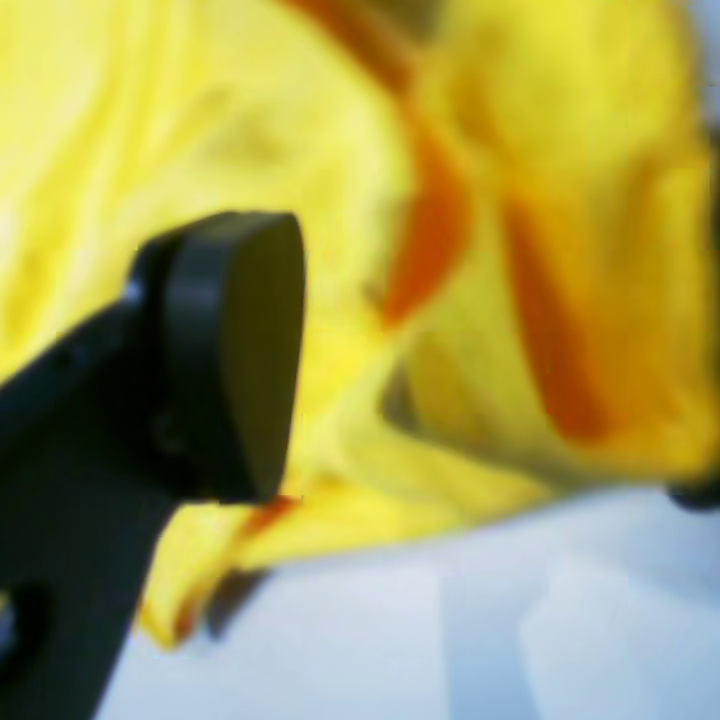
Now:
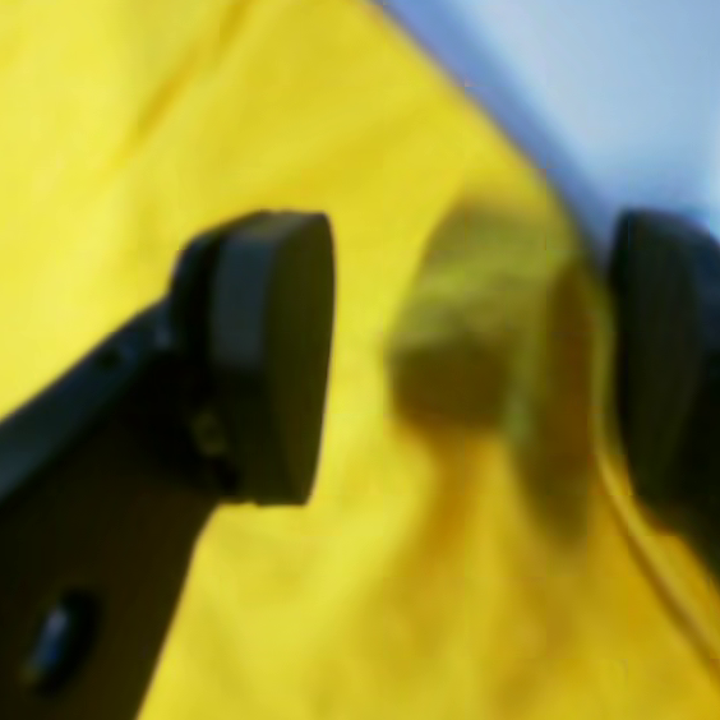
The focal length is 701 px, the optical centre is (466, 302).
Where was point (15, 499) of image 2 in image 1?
on the gripper
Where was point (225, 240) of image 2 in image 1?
on the gripper
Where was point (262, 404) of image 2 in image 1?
on the gripper
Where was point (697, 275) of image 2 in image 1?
on the gripper
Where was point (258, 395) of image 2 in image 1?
on the gripper
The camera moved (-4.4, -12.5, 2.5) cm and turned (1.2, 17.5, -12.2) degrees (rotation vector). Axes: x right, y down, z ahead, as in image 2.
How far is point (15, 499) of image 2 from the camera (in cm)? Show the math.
Same point in image 1: it moves with the camera, so can't triangulate
Estimated depth ≈ 5.9 cm
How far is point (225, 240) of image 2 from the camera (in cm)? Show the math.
Same point in image 1: it moves with the camera, so can't triangulate
Estimated depth ≈ 8.9 cm
